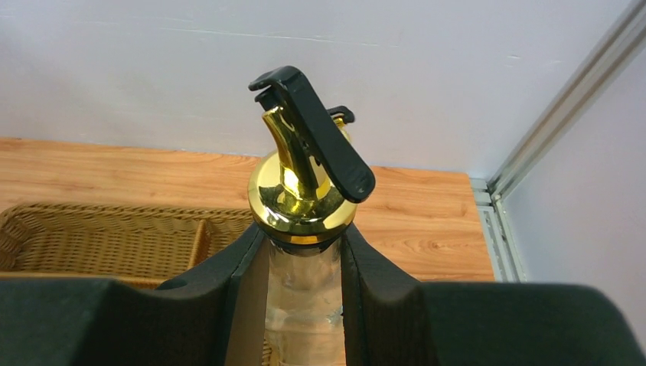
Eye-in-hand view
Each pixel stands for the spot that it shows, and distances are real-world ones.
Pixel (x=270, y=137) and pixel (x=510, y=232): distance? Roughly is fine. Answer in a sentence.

The Euclidean distance from pixel (x=270, y=137) to pixel (x=510, y=232) measures 46 cm.

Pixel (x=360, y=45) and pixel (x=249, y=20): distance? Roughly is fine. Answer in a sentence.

The Euclidean distance from pixel (x=360, y=45) to pixel (x=249, y=20) measures 14 cm.

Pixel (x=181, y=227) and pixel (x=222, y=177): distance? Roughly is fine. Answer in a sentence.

The Euclidean distance from pixel (x=181, y=227) to pixel (x=222, y=177) measures 12 cm.

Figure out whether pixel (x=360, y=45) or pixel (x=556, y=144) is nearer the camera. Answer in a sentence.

For pixel (x=556, y=144) versus pixel (x=360, y=45), closer to the camera is pixel (x=360, y=45).

